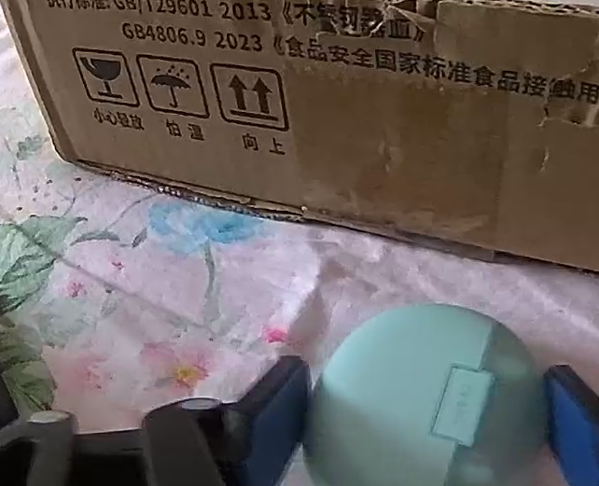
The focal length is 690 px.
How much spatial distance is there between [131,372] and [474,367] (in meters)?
0.09

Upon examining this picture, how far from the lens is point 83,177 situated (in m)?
0.23

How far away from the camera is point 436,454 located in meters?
0.12

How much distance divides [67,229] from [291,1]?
10.9 centimetres

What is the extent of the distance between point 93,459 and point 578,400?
3.11 inches

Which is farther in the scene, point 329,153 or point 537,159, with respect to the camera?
point 329,153

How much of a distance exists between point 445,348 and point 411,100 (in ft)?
0.20

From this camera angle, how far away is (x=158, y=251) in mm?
206

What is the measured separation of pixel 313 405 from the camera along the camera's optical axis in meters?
0.13

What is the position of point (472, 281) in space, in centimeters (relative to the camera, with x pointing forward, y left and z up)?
(18.5, -4.7, -1.1)

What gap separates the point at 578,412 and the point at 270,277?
10.4 centimetres

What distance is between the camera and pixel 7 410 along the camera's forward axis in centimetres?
16.2

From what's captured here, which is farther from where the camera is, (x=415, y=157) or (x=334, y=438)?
(x=415, y=157)

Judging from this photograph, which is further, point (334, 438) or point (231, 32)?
point (231, 32)

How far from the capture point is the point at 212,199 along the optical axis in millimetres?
215

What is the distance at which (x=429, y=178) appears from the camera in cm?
17.4

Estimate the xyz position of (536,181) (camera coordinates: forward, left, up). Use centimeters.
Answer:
(16.0, -5.7, 1.5)

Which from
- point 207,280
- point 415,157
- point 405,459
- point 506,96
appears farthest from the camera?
point 207,280

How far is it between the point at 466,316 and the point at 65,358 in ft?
0.36

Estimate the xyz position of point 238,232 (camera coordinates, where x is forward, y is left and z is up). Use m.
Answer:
(0.207, 0.018, 0.003)

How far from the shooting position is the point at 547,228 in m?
0.17

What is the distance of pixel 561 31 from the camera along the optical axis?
0.13 meters

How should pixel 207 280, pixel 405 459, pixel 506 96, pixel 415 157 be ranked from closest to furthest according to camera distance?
pixel 405 459
pixel 506 96
pixel 415 157
pixel 207 280
